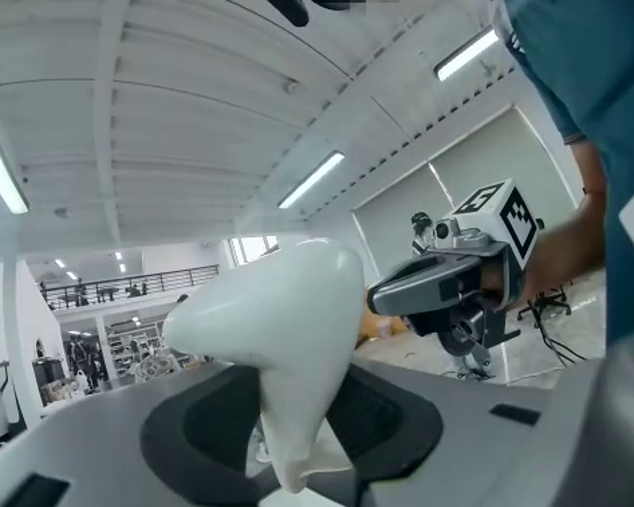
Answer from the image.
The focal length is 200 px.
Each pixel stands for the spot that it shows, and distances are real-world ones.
I'm wondering how far the point at x=140, y=196 is from the point at x=358, y=79. Reply in plain English. The distance is about 2.62 m.
I'd like the distance from the camera to the point at x=307, y=148. Reply in plain English. I'd say 2.30 m.
Please tell me the depth of the point at x=241, y=153 as seen from the camera. Reply in plain English. Maybe 1.94 m.
Can you estimate how far the point at x=434, y=295 is from the point at x=307, y=148? Reply in plain English. Best guess: 2.53 m.
between the point at x=236, y=217 and the point at x=434, y=295 which is further from camera
Reply in plain English. The point at x=236, y=217 sits farther back.
